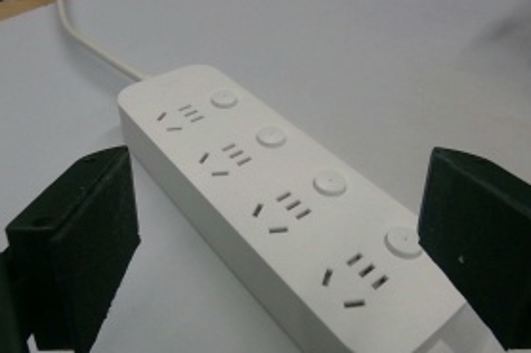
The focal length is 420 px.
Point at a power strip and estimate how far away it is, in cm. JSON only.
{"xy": [308, 231], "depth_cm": 17.1}
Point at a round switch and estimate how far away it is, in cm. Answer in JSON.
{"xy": [272, 136], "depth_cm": 21.3}
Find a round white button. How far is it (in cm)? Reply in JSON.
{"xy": [403, 245], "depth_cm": 16.7}
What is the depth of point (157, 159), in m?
0.22
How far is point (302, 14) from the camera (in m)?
0.40
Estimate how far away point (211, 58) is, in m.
0.34
